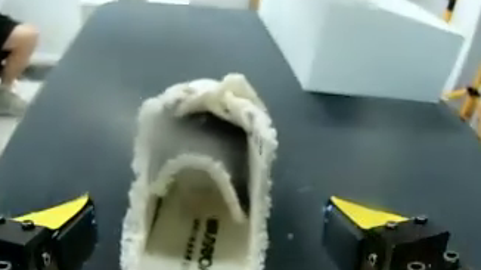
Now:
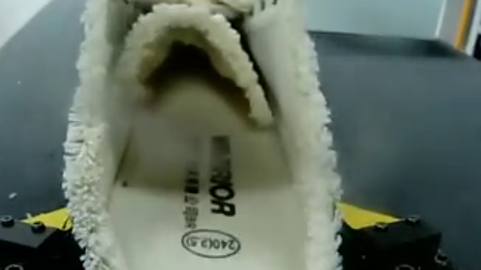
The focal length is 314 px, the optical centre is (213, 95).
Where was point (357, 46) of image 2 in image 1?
[359, 113]
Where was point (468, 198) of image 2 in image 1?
out of view
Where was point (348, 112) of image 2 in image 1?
[324, 192]
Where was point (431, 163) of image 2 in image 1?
hidden
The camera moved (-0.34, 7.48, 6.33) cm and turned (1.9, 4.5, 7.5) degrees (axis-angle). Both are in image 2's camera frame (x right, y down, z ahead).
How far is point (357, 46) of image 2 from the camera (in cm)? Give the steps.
Same point in image 1: (359, 113)
Lens distortion: too large to triangulate
Depth by eye ≈ 35.3 cm
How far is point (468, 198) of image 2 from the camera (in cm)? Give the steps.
Same point in image 1: out of view, so can't triangulate
Depth by eye ≈ 12.9 cm
